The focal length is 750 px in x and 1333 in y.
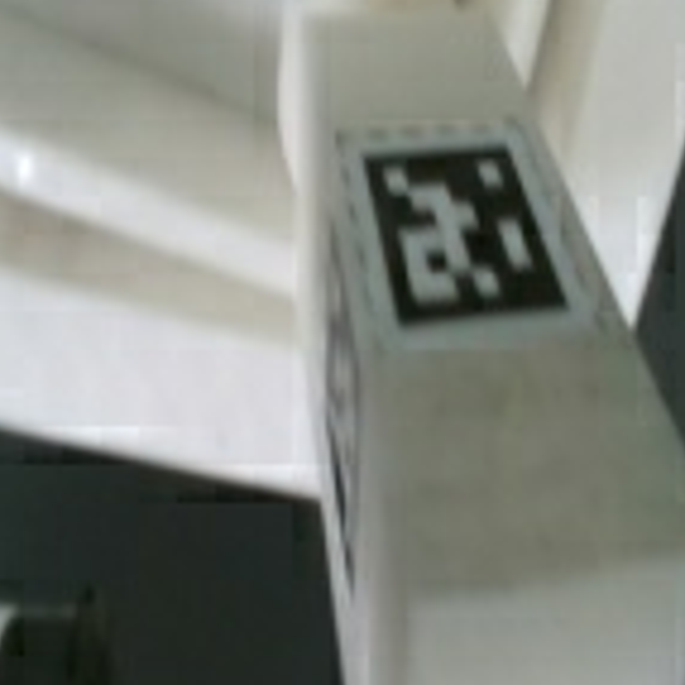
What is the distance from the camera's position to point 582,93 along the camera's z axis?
13.0cm

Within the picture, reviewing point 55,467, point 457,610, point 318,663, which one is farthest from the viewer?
point 318,663

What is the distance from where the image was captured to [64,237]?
147 mm

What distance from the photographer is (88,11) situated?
15.0 centimetres

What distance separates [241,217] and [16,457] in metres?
0.08

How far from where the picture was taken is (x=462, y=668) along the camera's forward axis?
6.9 cm

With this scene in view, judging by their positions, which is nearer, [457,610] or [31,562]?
[457,610]

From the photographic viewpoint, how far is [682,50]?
0.418 feet

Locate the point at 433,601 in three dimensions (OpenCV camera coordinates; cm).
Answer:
(0.8, 1.3, 6.6)

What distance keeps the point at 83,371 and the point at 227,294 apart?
0.092ft

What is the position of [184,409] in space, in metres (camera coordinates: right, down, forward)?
(-0.031, 0.007, 0.151)

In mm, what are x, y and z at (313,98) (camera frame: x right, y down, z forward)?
(-4, -19, 105)

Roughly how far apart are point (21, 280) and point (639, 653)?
114mm

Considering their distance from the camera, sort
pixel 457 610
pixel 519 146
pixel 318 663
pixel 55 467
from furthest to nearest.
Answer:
pixel 318 663 > pixel 55 467 > pixel 519 146 > pixel 457 610

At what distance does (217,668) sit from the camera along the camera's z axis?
0.705ft

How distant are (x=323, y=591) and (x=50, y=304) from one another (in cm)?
9.1

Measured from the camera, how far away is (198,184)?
0.460 ft

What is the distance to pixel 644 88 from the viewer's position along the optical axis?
0.426 ft

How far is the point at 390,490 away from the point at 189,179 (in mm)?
80

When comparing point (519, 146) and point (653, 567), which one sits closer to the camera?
point (653, 567)

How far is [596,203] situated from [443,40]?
0.139 feet

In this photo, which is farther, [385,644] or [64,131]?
[64,131]

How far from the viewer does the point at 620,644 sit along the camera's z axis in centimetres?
7.0
